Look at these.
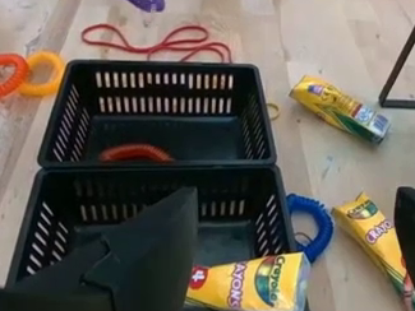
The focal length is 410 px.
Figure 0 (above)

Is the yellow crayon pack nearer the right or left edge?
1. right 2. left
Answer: 1
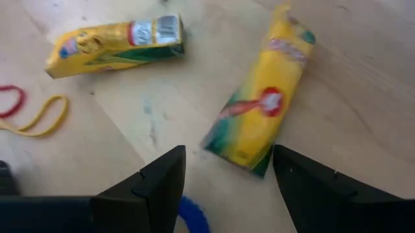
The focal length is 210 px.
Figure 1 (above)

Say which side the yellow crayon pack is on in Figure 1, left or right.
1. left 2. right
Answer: 1
